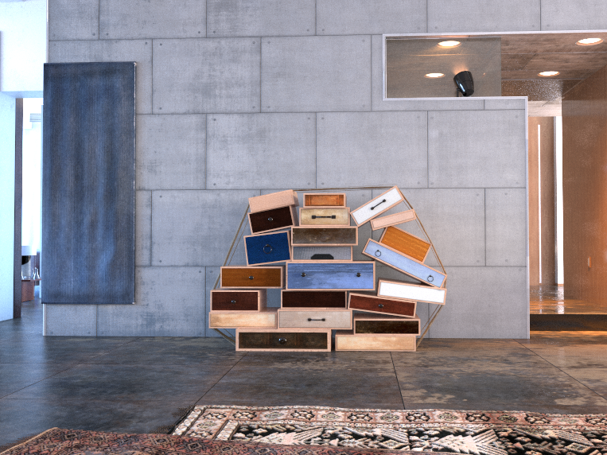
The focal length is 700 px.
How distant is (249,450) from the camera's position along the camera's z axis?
2.80 meters

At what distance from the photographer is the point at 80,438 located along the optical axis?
118 inches

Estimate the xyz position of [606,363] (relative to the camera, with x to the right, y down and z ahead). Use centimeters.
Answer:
(212, 95, 487)

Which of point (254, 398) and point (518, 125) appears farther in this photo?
point (518, 125)

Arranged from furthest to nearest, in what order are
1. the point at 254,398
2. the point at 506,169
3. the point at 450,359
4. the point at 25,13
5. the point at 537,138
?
the point at 537,138 → the point at 25,13 → the point at 506,169 → the point at 450,359 → the point at 254,398

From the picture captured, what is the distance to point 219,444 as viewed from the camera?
2.88m

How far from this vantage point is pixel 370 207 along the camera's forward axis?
217 inches

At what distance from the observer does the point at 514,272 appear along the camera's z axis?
6.18 metres

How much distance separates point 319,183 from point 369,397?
2.81m

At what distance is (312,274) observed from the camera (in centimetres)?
559

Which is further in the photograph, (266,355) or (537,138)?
(537,138)

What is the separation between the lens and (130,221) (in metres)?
6.45

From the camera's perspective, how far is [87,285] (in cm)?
645

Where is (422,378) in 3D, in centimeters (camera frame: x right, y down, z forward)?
(75, 94, 440)

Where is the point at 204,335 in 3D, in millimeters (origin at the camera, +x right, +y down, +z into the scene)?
(-890, 975, 6400)

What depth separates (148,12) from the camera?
6.50 metres

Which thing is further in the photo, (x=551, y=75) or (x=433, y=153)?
(x=551, y=75)

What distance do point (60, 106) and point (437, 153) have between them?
3474 mm

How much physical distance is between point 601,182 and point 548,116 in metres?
3.81

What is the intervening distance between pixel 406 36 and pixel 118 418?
4.33m

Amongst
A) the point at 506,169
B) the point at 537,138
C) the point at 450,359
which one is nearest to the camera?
the point at 450,359

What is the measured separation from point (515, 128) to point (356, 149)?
1422 mm

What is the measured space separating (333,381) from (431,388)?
23.9 inches
